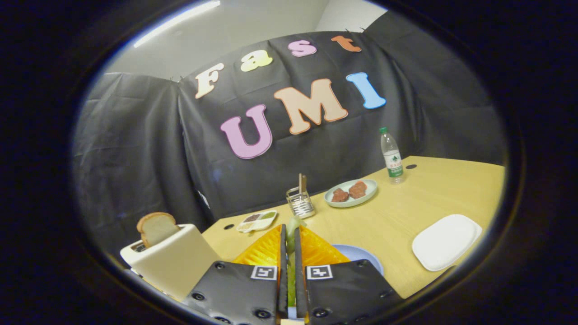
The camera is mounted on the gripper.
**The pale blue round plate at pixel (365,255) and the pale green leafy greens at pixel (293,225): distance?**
Approximately 188 mm.

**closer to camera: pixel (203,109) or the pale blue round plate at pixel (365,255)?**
The pale blue round plate at pixel (365,255).

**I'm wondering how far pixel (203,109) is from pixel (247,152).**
Approximately 545 mm.

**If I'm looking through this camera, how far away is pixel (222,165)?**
Approximately 898 mm.

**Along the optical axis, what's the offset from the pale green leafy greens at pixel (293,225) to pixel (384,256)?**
Approximately 66 mm.

